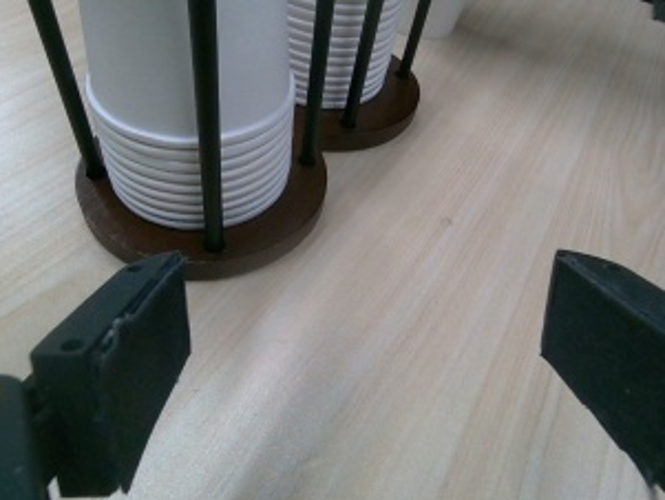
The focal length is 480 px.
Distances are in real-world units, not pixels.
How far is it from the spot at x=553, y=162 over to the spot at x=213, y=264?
20.1 cm

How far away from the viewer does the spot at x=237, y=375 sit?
16.2 cm

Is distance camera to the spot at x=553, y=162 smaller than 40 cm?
Yes

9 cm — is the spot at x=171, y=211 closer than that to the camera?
No

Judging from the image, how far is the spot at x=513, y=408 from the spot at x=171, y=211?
14.3 cm

